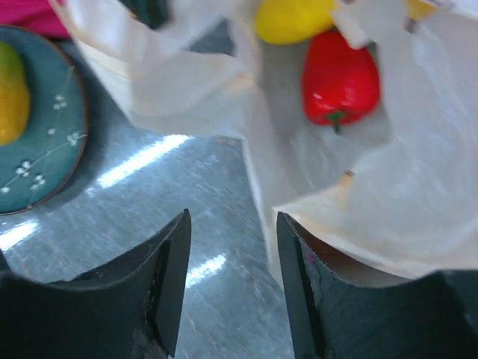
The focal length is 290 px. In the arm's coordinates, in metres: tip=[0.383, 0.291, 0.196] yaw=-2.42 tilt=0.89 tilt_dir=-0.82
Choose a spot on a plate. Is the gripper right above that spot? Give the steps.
Plate: at (52, 149)
Where the gripper would land: (242, 202)
Offset right in the picture ≈ -0.218 m
Offset up in the picture ≈ 0.063 m
Picture right, in the arm's axes = (cos(yaw), sin(yaw)) = (cos(-2.42), sin(-2.42)) = (-0.751, -0.661)
Picture up, in the arm's axes = (-sin(yaw), cos(yaw)) = (0.661, -0.751)
Move = offset right · picture right + offset up · picture up = -0.218 · (-0.751, -0.661) + 0.063 · (0.661, -0.751) = (0.205, 0.097) m
New position = tip + move = (0.383, 0.291) + (0.205, 0.097) = (0.588, 0.388) m
Distance to move = √(0.205² + 0.097²) = 0.227 m
Lined up (within 0.02 m)? 0.227 ≥ 0.02, so no
